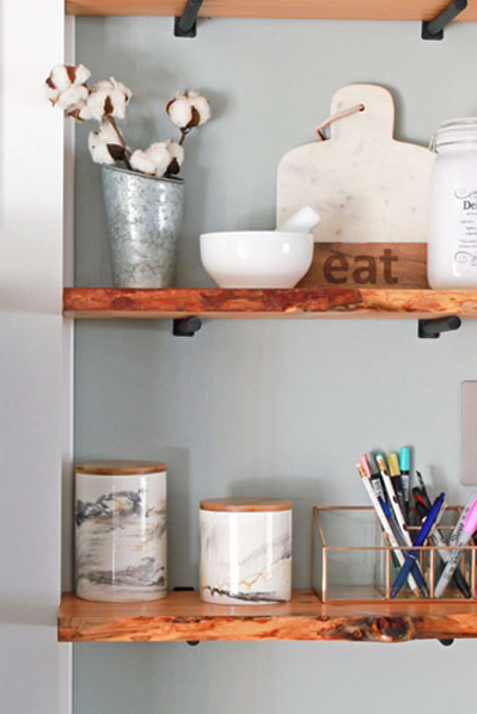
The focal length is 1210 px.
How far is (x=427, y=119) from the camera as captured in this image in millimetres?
1622

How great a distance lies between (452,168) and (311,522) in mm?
492

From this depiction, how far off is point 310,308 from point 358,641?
0.40 m

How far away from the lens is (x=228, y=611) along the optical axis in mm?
1426

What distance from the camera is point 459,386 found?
162 cm

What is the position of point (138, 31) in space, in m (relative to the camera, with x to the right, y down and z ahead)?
(-0.13, -0.42, 1.59)

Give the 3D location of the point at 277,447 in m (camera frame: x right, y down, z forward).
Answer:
(0.05, 0.12, 1.60)

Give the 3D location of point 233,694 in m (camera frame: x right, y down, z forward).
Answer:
(-0.01, 0.45, 1.59)

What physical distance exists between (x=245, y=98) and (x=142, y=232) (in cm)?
26

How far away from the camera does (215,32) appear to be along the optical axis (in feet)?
5.26

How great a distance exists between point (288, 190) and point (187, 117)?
0.58 ft

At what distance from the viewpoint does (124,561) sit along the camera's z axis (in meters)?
1.48

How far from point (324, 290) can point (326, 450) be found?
0.94 feet

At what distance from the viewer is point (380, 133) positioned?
63.3 inches

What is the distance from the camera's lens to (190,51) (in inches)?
63.0

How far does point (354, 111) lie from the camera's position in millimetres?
1600

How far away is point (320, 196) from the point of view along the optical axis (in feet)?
5.24

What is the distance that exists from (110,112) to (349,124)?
13.1 inches
